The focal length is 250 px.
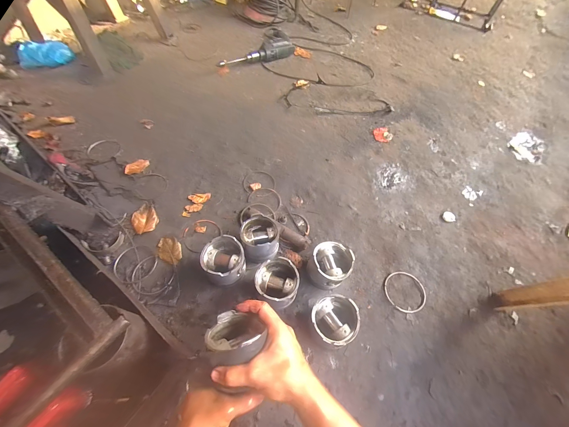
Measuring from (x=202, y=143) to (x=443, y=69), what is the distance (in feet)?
3.893

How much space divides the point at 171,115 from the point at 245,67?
0.405 metres

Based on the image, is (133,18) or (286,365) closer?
(286,365)

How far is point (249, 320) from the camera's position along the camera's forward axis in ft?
1.313

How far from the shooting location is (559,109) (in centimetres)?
106.8

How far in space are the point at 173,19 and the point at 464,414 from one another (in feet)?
5.934

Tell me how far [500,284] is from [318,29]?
1409mm

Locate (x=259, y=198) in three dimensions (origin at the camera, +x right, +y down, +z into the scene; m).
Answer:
(-0.074, -0.046, 0.741)

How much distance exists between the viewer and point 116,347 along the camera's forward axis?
369 millimetres

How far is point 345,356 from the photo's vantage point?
0.518 m

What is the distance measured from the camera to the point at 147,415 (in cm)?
44.6

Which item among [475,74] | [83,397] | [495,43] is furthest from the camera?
[495,43]

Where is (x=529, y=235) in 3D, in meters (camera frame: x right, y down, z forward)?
(0.706, 0.062, 0.706)

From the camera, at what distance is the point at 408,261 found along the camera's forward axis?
0.645 metres

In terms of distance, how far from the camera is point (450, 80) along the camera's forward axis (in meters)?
1.122

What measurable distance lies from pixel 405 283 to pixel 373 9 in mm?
1700

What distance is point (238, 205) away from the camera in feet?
2.359

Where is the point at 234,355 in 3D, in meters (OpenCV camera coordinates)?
(-0.067, 0.189, 0.327)

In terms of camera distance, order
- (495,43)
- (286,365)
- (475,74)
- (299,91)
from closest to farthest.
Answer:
(286,365)
(299,91)
(475,74)
(495,43)

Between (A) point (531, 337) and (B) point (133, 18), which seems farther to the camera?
(B) point (133, 18)

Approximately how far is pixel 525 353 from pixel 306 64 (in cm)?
123.2

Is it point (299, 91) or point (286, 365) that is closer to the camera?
point (286, 365)

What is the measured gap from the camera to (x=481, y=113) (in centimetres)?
101.0
